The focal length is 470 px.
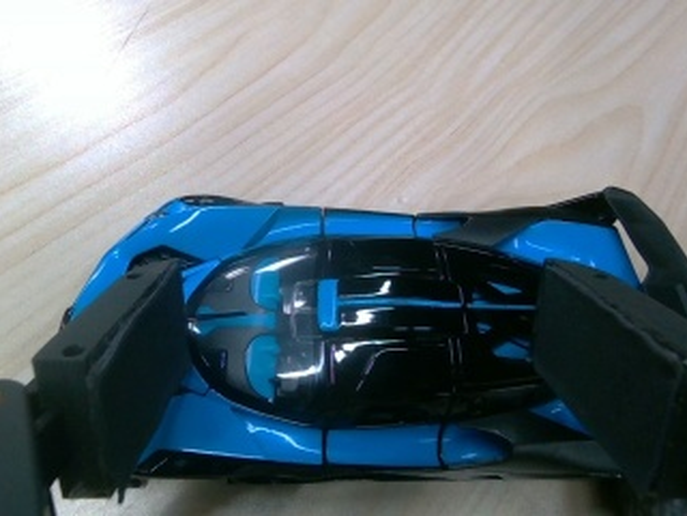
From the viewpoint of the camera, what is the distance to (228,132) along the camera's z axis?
16.1 cm

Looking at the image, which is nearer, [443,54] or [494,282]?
[494,282]

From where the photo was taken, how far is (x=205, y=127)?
160 mm

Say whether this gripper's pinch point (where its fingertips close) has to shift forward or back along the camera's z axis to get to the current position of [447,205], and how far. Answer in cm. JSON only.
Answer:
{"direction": "forward", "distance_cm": 4.4}

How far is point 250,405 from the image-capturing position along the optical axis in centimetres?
9.6

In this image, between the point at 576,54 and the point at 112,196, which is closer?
the point at 112,196

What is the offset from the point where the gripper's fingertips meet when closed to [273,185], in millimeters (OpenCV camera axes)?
(-25, -31, 39)

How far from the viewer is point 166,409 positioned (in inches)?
3.37

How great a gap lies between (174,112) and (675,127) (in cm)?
19.4

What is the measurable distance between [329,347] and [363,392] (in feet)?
0.037

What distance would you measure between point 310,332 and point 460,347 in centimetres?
3.1

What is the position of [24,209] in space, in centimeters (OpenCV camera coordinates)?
(-9.8, -1.5, 13.6)

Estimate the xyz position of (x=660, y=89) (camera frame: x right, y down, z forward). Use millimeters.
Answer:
(133, -71, 203)

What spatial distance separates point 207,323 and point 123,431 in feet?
0.131

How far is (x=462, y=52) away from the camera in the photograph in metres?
0.198

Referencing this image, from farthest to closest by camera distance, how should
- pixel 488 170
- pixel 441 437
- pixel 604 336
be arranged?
pixel 488 170 > pixel 441 437 > pixel 604 336

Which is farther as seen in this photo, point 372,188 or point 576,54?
point 576,54

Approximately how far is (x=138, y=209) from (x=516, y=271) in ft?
0.360

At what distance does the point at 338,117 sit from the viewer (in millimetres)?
171

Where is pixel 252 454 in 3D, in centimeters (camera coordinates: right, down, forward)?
(-1.8, 3.9, 9.1)

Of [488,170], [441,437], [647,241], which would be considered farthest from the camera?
[488,170]

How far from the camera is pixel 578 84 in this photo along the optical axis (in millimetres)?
197

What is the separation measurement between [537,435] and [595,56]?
0.182m

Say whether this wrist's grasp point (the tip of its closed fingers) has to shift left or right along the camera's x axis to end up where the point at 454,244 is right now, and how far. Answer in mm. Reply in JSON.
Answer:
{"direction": "right", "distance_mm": 24}

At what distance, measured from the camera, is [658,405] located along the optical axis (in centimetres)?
6.3

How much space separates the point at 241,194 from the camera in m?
0.149

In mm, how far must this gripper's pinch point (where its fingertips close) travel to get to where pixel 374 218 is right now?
21
